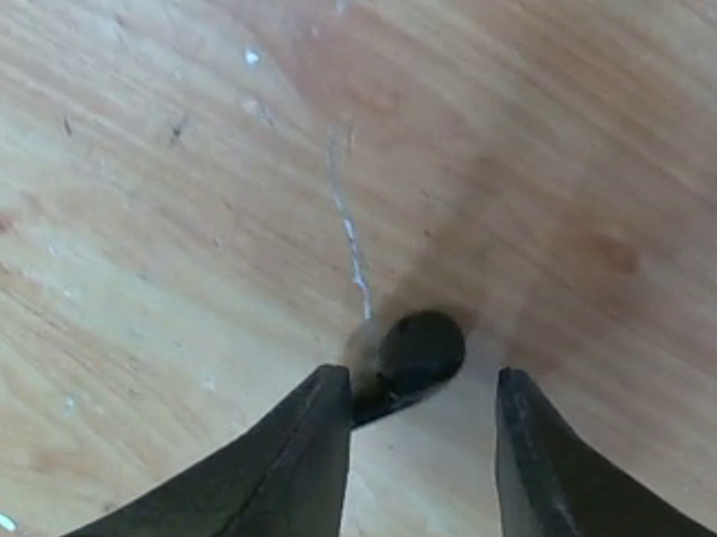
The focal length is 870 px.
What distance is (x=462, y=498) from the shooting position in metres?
0.165

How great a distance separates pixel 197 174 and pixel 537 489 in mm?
79

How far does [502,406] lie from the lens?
13.5 cm

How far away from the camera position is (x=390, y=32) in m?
0.126

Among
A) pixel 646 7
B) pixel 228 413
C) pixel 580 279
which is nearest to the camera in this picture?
pixel 646 7

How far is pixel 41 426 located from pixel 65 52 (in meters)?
0.077

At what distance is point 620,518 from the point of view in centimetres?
8.2

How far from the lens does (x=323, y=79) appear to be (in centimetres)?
13.1

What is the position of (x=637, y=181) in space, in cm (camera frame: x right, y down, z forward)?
(4.3, -1.3, 12.9)

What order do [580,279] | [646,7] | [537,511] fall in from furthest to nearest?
[580,279] → [646,7] → [537,511]

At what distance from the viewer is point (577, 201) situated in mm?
132

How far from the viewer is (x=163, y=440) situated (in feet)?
0.565

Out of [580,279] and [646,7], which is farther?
[580,279]

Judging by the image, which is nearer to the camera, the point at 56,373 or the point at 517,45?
the point at 517,45

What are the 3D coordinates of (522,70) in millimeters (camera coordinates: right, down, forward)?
(24, -29, 125)

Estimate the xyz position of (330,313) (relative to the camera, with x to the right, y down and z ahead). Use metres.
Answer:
(-0.004, 0.008, 0.151)

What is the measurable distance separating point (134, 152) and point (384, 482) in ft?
0.249

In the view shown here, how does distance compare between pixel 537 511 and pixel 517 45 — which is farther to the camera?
pixel 517 45

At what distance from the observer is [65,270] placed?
157 millimetres

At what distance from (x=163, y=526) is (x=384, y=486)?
0.089 meters

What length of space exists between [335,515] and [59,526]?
80 millimetres

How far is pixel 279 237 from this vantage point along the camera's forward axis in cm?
14.6

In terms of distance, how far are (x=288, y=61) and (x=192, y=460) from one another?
0.083m
